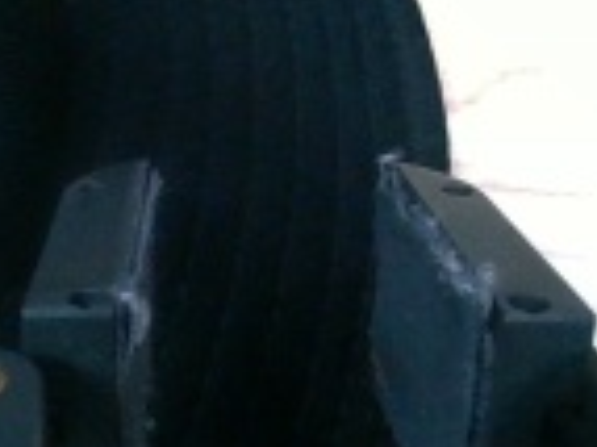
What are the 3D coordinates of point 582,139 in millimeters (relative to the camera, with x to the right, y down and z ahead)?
(51, -16, 175)

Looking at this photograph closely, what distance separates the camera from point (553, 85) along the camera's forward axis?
0.181m

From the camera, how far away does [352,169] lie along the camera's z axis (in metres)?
0.165

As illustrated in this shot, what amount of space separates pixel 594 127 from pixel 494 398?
0.361ft

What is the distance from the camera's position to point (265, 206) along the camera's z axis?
16.1cm

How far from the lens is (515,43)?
185 millimetres

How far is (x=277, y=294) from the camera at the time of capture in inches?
5.96

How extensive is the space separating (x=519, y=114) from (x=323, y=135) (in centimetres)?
3.8

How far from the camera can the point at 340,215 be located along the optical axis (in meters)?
0.161

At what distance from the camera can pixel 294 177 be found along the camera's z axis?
0.537ft

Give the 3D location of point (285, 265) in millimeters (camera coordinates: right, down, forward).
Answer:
(-3, 7, 155)

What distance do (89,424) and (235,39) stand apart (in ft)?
0.373

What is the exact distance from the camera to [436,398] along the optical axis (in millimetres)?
88

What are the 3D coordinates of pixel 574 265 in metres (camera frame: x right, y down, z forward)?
(0.046, 0.007, 0.164)

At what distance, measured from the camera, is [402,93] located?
0.173 m

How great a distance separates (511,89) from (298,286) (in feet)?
0.198
